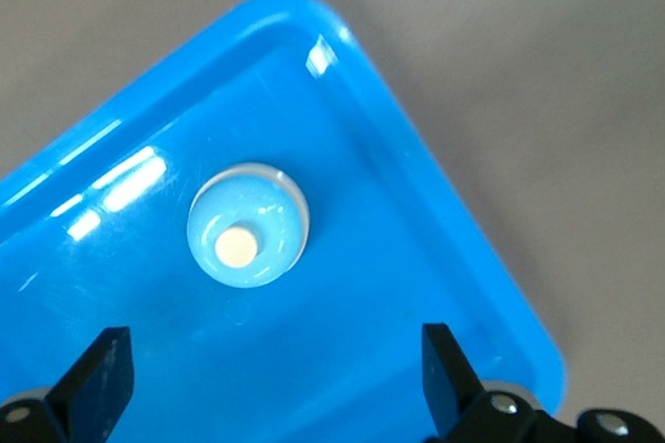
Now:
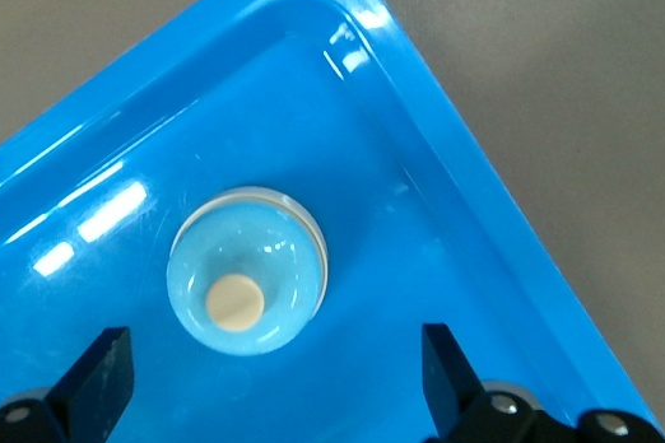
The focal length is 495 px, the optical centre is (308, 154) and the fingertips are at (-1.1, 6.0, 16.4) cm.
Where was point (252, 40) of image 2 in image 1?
[249, 53]
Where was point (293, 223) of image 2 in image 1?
[281, 191]
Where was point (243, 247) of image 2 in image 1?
[244, 209]
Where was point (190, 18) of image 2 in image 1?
[202, 41]
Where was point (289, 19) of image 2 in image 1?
[277, 38]
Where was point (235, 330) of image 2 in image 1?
[237, 267]
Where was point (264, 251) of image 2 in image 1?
[259, 212]
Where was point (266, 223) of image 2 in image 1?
[261, 191]
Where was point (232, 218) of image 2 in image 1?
[235, 187]
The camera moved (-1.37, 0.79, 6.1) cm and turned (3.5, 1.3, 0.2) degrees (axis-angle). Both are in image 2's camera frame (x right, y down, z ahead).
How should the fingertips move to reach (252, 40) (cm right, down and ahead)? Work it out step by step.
In image 1: (249, 53)
Lens distortion: small
Without the rotation = (249, 53) rotated by (-3.5, -1.3, -0.2) degrees = (238, 84)
Disparity in y = 84 - 40 = 44 px
Pixels from centre = 84 - 154 = -70 px
Depth = (focal length * move down - pixels from centre * move ahead) / disparity = (495 * 0.79 - (-70) * 6.1) / 44 = (391.05 - (-427)) / 44 = 818.05 / 44 = 18.6 cm
Right of the camera = (x - centre x) * depth / focal length = (252 - 308) * 18.6 / 495 = -2.1 cm
Down from the camera = (y - centre y) * depth / focal length = (40 - 154) * 18.6 / 495 = -4.3 cm
Offset = (right, down, depth) - fingertips = (-2.1, -4.3, 18.6) - (-1.1, 6.0, 16.4) = (-1.0, -10.3, 2.2) cm
Is that point where the fingertips would close? no
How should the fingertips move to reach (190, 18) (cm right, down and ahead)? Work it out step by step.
In image 1: (202, 41)
Lens distortion: small
Without the rotation = (202, 41) rotated by (-3.5, -1.3, -0.2) degrees = (191, 72)
Disparity in y = 72 - 18 = 54 px
Pixels from centre = 72 - 154 = -82 px
Depth = (focal length * move down - pixels from centre * move ahead) / disparity = (495 * 0.79 - (-82) * 6.1) / 54 = (391.05 - (-500.2)) / 54 = 891.25 / 54 = 16.5 cm
Right of the camera = (x - centre x) * depth / focal length = (190 - 308) * 16.5 / 495 = -3.9 cm
Down from the camera = (y - centre y) * depth / focal length = (18 - 154) * 16.5 / 495 = -4.5 cm
Offset = (right, down, depth) - fingertips = (-3.9, -4.5, 16.5) - (-1.1, 6.0, 16.4) = (-2.8, -10.5, 0.1) cm
Is that point where the fingertips would close? no
